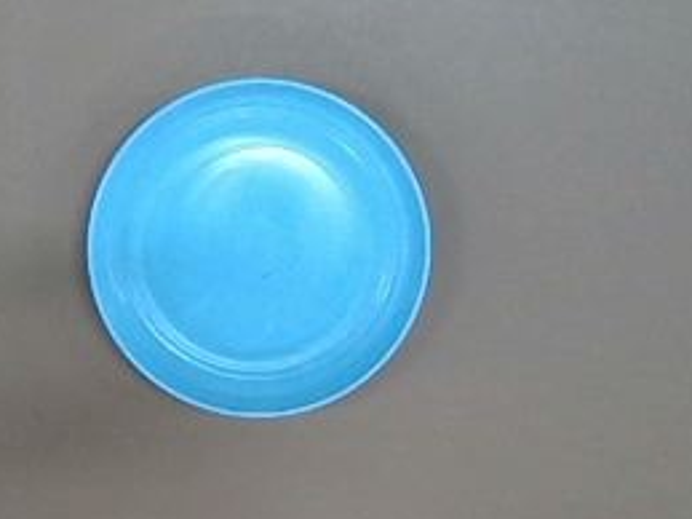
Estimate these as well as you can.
Input: what depth is the blue plate at
Output: 61.4 centimetres
Input: How wide is the blue plate, so I know how far to open the claw?
Output: 19.9 centimetres
